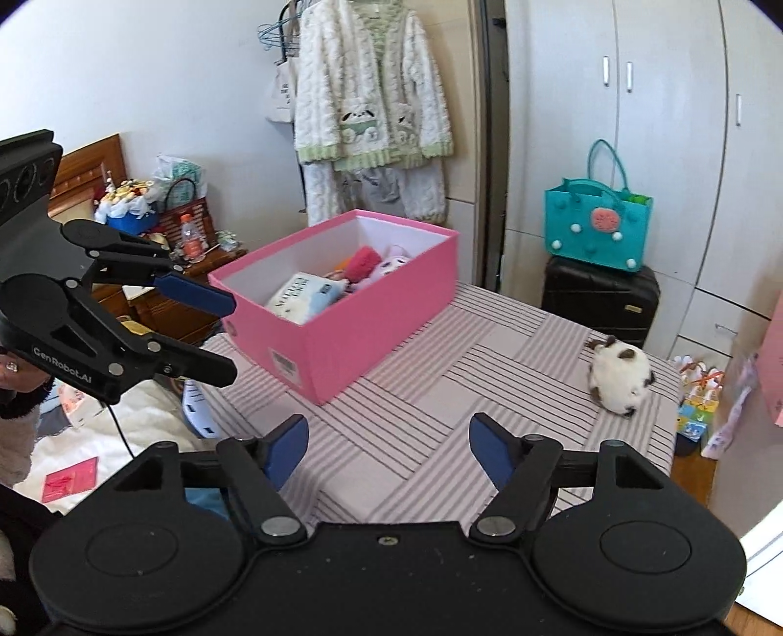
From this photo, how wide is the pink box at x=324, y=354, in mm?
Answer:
About 323 mm across.
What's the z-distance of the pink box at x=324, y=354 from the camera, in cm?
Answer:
36.3 cm from the camera.
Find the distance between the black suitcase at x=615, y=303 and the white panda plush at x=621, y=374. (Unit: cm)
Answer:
My estimate is 67.4 cm.
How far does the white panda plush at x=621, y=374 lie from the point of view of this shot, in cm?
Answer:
Its depth is about 32.4 cm.
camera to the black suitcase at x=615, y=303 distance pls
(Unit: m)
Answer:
0.860 m.
